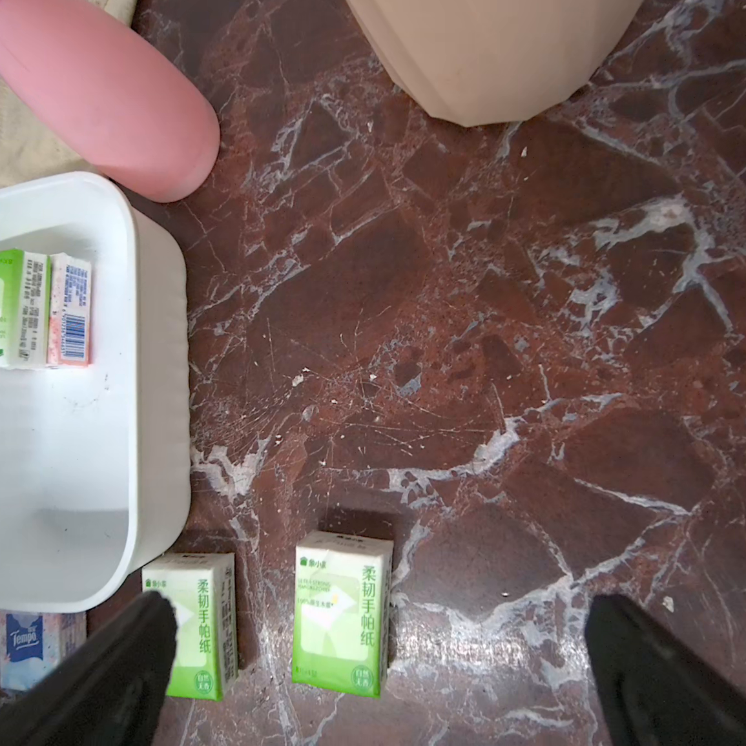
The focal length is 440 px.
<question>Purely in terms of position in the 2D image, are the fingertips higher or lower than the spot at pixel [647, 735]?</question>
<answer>Higher</answer>
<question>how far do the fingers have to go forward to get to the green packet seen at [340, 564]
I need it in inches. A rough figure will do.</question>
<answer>4 in</answer>
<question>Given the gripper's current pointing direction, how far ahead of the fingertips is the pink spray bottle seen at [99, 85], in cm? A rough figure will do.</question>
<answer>22 cm</answer>
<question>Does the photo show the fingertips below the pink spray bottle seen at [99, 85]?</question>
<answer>Yes</answer>
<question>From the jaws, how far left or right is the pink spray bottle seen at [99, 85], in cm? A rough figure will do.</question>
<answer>Left: 16 cm</answer>
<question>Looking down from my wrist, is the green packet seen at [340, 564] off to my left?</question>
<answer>Yes</answer>
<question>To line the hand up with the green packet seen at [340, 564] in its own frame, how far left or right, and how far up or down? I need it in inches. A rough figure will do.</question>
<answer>Left: 1 in, then down: 5 in</answer>
